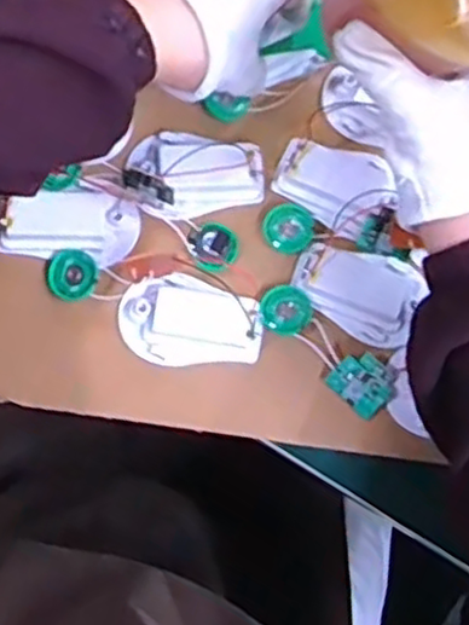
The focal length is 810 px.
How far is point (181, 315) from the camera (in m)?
0.45
